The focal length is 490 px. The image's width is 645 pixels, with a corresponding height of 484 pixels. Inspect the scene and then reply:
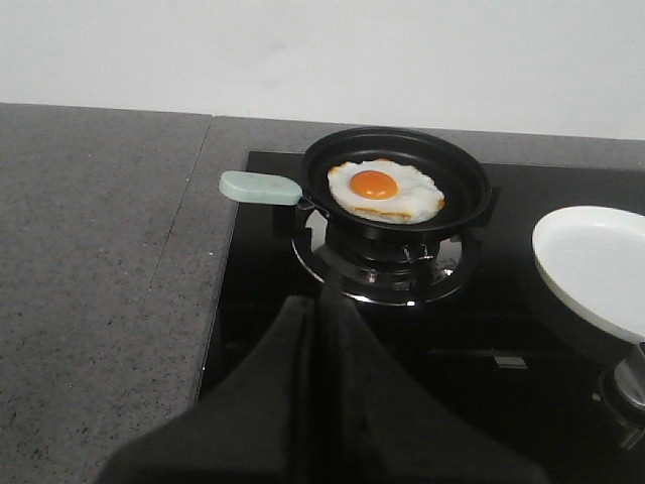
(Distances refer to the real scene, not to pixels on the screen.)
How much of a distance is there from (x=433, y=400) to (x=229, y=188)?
0.289 meters

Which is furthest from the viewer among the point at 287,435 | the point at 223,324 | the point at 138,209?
the point at 138,209

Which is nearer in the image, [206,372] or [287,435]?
[287,435]

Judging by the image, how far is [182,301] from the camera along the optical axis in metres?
0.415

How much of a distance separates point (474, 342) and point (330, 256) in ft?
0.464

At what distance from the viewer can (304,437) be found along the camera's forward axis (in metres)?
0.078

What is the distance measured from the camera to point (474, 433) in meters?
0.065

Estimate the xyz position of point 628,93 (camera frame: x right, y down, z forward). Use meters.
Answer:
(0.423, -0.175, 0.691)

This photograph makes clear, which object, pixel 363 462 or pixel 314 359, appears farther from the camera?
pixel 314 359

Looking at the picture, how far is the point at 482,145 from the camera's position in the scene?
2.242ft

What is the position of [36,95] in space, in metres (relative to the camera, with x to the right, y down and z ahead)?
(-0.392, -0.170, 0.682)

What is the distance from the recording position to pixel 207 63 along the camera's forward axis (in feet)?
2.152

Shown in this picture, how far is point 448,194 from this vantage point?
451 millimetres

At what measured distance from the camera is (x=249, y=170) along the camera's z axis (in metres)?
0.581

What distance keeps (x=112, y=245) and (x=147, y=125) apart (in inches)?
9.78

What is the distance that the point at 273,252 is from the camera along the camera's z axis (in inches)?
18.50

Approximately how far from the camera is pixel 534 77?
2.215ft

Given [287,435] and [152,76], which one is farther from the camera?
[152,76]

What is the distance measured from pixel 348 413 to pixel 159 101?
68.4 cm

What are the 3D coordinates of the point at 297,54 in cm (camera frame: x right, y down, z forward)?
(-3.4, -21.6, 65.1)

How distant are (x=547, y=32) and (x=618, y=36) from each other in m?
0.094

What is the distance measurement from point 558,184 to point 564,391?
0.314m

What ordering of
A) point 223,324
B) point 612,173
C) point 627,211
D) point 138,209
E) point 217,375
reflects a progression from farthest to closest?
point 612,173 > point 627,211 > point 138,209 > point 223,324 > point 217,375
